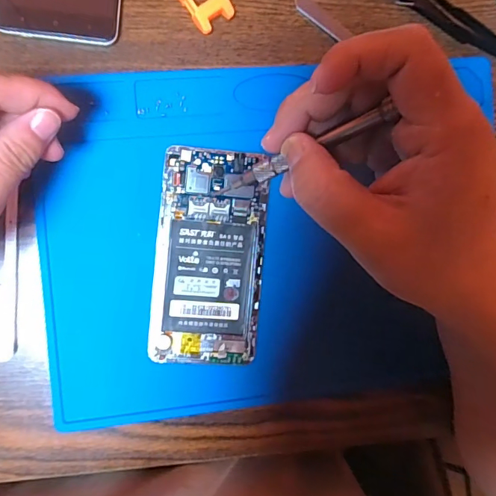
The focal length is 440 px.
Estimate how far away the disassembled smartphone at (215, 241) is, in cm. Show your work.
Opposite edges: (218, 150), (200, 363)
Actual size across the view ≈ 14.2 cm
Size in the image = sqrt((218 - 200)^2 + (363 - 150)^2) = 214 px
Depth = focal length * actual size / size in the image = 440 * 14.2 / 214 = 29.2 cm
